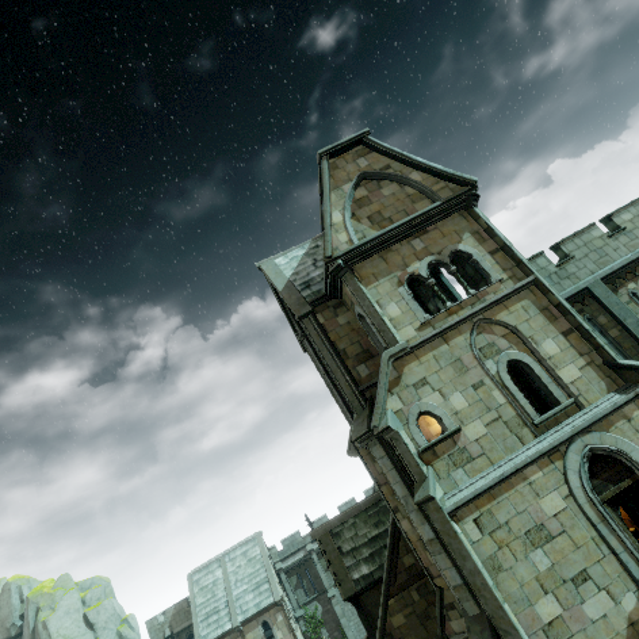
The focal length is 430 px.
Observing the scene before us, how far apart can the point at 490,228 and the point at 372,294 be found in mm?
5189

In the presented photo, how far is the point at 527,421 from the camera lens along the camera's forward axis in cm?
1408

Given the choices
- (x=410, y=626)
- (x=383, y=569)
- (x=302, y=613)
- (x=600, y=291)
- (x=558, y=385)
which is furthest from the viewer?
(x=302, y=613)

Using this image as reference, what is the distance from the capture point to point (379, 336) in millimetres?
15948

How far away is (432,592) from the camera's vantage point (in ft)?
69.4

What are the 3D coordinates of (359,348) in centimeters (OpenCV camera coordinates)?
(156, 110, 1762)

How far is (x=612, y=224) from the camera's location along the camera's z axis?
19626mm

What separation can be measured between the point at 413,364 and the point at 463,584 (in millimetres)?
6730

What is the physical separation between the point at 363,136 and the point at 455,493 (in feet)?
44.6

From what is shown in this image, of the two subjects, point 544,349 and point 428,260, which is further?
point 428,260

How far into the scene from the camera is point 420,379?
1463 centimetres

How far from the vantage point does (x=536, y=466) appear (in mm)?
13376

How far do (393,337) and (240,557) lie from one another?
41.0 m

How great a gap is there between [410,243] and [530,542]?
1005 centimetres

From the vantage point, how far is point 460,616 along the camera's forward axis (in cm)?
1714

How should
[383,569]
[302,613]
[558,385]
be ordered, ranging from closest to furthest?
[558,385] → [383,569] → [302,613]

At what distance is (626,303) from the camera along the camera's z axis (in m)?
18.2

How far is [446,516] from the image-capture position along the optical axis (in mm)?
12698

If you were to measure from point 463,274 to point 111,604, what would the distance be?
48486 millimetres

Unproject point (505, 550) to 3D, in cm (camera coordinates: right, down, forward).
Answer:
(500, 619, 1258)

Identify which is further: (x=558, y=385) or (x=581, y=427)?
(x=558, y=385)

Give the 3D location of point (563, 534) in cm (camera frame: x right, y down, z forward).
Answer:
(660, 577, 1273)
